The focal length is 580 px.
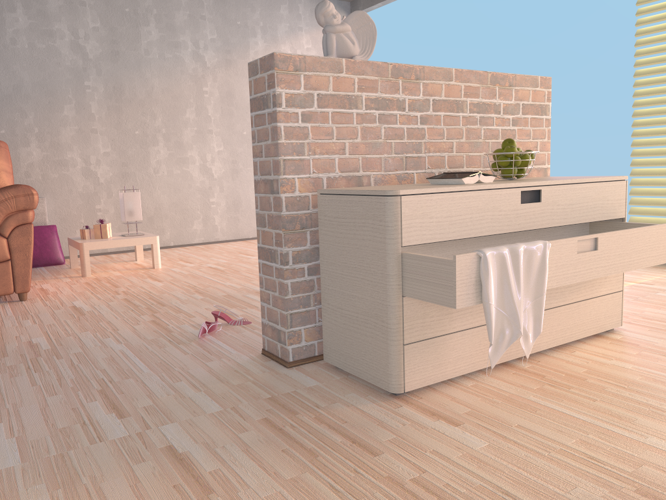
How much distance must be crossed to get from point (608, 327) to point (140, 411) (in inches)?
68.4

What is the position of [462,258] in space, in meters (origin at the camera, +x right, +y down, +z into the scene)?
(0.33, 0.02, 1.48)

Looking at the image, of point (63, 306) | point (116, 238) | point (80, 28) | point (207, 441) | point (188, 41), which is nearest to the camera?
point (207, 441)

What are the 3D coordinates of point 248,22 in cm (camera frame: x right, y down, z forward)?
(-83, -222, 564)

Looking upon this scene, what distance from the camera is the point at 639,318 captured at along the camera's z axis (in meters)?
2.46

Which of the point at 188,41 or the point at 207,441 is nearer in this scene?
the point at 207,441

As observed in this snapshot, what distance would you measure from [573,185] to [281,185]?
103 cm

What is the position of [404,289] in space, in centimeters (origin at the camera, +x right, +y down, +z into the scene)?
(21, 11, 165)

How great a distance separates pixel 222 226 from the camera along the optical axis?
5.70 meters

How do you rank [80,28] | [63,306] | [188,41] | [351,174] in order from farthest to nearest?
[188,41], [80,28], [63,306], [351,174]

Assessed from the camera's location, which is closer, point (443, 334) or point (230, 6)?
point (443, 334)

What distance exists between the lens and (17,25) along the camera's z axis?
4.59 meters

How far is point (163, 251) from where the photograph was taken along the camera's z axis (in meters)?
5.20

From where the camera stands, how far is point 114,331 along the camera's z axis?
255cm

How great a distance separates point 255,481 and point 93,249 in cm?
315

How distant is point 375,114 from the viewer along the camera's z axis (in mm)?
2101

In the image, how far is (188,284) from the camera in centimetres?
358

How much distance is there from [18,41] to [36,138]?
2.50ft

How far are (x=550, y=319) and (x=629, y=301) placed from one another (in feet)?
3.20

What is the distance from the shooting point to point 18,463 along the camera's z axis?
4.57ft

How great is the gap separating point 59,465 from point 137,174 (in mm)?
4167

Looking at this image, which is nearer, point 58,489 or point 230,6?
point 58,489

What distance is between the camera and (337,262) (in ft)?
6.11
